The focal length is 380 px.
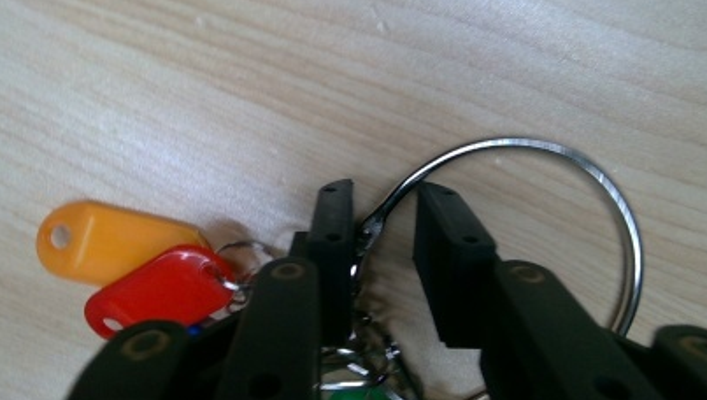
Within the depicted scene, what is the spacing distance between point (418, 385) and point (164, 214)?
9.3cm

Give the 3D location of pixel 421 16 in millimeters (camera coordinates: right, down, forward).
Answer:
(18, -48, 98)

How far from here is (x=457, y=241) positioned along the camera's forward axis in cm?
7.1

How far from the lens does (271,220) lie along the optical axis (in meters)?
0.110

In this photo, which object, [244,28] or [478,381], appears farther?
[478,381]

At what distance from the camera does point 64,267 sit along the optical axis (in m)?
0.106

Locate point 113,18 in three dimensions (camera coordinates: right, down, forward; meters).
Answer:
(-0.063, -0.047, 0.099)

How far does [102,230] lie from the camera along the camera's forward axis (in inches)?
4.14

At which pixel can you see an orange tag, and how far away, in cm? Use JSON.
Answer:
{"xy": [114, 241], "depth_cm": 10.5}

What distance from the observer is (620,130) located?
0.104 metres

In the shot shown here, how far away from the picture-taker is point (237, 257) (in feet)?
0.366

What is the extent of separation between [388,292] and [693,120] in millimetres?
97

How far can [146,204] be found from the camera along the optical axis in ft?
0.359

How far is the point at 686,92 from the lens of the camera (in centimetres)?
10.2

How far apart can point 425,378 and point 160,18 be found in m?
0.129

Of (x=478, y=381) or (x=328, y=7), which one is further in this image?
(x=478, y=381)

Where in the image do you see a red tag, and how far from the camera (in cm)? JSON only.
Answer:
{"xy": [160, 293], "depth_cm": 9.9}

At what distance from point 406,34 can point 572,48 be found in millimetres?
44
